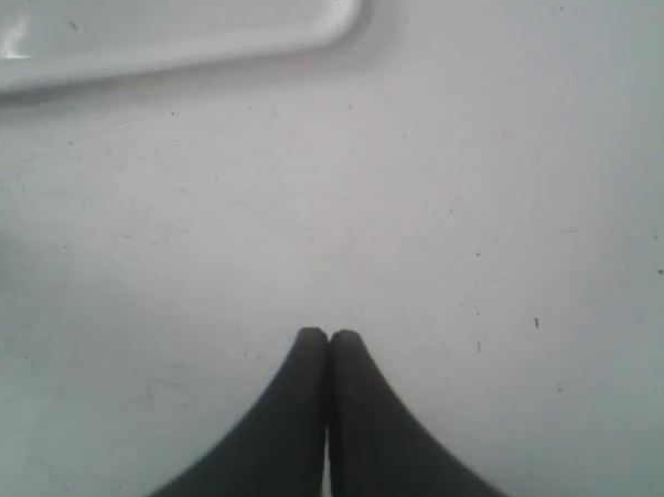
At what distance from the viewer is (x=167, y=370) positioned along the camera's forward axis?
28.3 cm

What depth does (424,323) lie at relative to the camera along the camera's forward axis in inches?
11.62

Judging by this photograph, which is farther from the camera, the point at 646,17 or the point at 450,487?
the point at 646,17

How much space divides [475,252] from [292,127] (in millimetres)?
122

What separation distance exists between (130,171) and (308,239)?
0.331 ft

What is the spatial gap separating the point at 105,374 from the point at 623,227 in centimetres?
29.0

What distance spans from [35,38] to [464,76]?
0.766 ft

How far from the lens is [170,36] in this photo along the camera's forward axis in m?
0.292

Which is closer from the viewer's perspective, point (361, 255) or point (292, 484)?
point (292, 484)

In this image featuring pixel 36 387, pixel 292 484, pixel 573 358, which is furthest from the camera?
pixel 573 358

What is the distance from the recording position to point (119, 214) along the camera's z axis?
286 mm

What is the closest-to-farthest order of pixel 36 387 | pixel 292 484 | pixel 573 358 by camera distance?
pixel 292 484
pixel 36 387
pixel 573 358

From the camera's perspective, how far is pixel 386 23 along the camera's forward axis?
305mm

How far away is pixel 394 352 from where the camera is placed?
29.3cm

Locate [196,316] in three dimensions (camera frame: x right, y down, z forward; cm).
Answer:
(-7.1, 3.6, 28.6)

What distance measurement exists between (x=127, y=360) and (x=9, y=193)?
0.348 feet

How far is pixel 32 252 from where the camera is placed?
281 millimetres

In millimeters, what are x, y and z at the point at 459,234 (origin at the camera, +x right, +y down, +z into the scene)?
(70, -8, 300)

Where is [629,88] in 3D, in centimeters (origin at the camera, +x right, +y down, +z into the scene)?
(17.1, -9.2, 31.4)

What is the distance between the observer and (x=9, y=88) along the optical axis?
28.4cm

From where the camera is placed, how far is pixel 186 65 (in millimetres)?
293

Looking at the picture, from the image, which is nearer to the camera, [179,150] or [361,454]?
[361,454]

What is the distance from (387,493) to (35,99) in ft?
0.969
